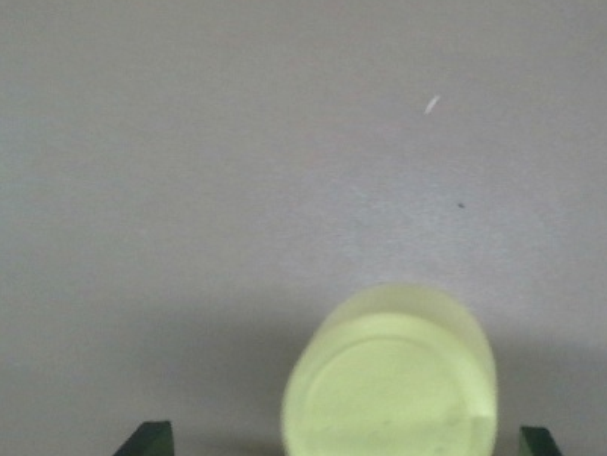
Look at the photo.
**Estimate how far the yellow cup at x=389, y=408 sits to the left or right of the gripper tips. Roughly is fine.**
0.01 m right, roughly.

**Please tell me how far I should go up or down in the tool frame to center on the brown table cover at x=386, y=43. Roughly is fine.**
0.13 m up in the wrist view.

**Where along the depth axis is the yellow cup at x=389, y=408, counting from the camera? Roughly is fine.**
Somewhere near 0.15 m.

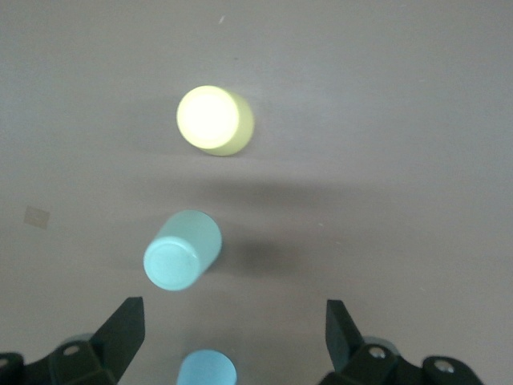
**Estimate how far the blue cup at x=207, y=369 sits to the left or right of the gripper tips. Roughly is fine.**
0.05 m left, roughly.

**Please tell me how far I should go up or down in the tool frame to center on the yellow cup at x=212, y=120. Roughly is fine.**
0.11 m up in the wrist view.

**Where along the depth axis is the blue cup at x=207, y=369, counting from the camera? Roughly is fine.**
Somewhere near 0.37 m.

